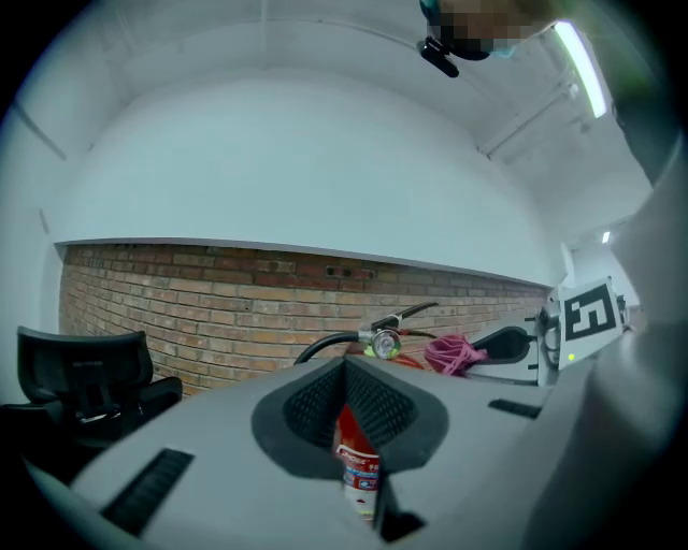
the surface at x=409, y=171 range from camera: 0.752 meters
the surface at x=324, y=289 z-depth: 0.693 meters
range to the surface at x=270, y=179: 0.557 meters
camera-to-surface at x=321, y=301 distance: 0.682 meters
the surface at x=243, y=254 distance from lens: 0.633 meters
